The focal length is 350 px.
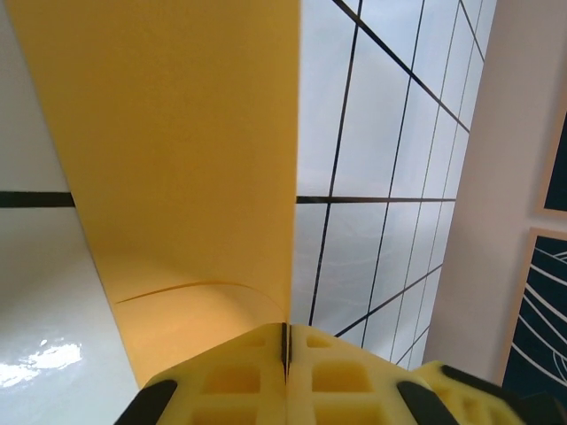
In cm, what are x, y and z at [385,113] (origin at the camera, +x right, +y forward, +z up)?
(7.4, 24.8, 7.2)

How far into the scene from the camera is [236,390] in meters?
0.072

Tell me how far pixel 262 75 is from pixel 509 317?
0.575 metres

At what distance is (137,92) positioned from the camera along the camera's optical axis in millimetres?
101

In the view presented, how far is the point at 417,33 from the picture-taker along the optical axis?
268mm

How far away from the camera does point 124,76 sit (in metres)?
0.097

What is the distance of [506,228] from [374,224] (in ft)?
1.237

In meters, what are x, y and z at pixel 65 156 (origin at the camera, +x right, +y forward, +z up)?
(-0.055, 0.089, 0.015)

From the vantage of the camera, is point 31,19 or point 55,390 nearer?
point 31,19

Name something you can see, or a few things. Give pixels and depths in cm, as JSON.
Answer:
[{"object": "paper plane", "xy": [177, 159], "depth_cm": 11.6}]

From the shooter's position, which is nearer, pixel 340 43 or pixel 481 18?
pixel 340 43

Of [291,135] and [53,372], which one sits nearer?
[53,372]

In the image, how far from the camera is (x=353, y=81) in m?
0.202

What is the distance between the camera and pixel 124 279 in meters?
0.109

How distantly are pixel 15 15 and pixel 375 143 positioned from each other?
0.208 metres

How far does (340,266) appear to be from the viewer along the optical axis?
237 mm

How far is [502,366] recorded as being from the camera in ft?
1.778
